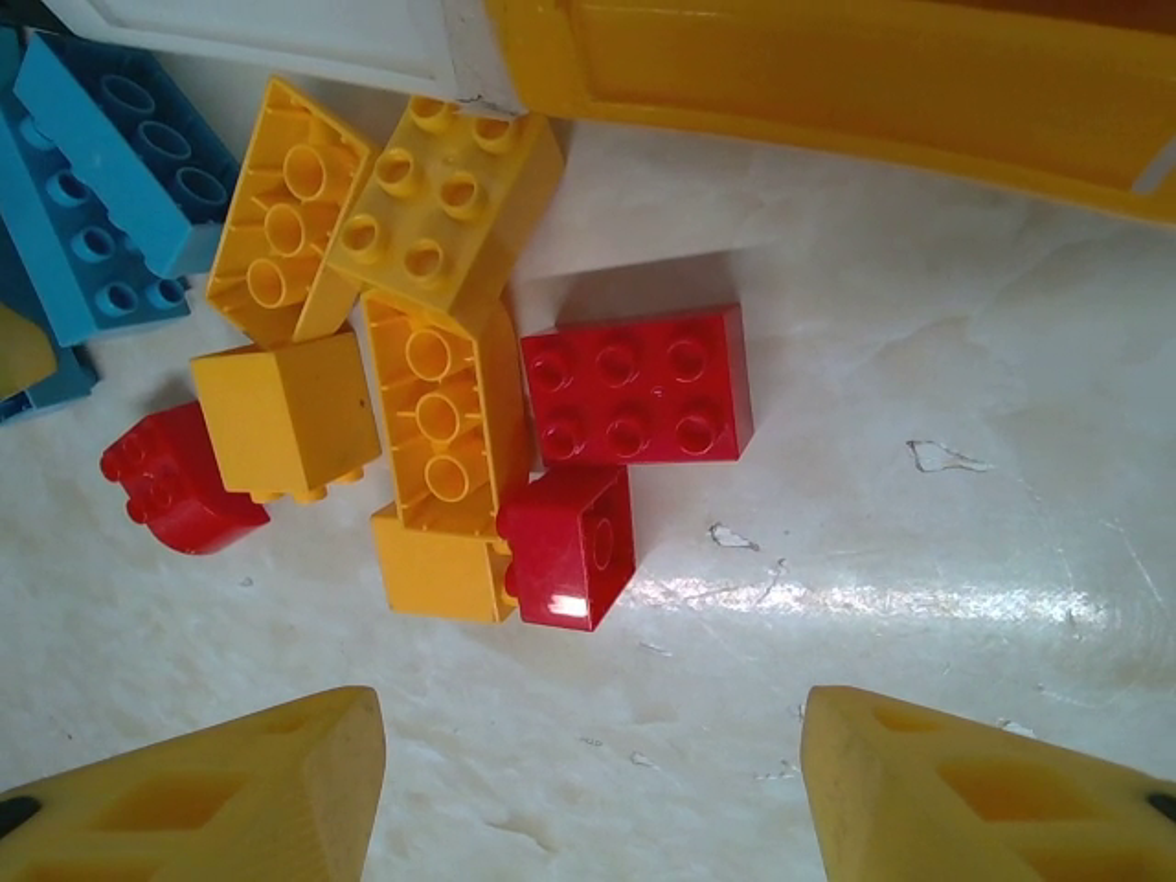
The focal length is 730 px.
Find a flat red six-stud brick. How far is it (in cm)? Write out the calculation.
Location: (634, 386)
Endpoints: (631, 323), (649, 463)
Size in pixels = √((649 − 631)² + (463 − 323)²) = 141 px
Physical size ≈ 3.2 cm
Distance from the camera = focal length × physical size / size in pixels = 730 × 3.2 / 141 = 16.6 cm
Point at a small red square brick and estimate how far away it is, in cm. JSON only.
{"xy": [570, 546], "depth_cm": 16.5}
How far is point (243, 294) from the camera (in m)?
0.196
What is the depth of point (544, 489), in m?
0.174
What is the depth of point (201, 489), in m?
0.231
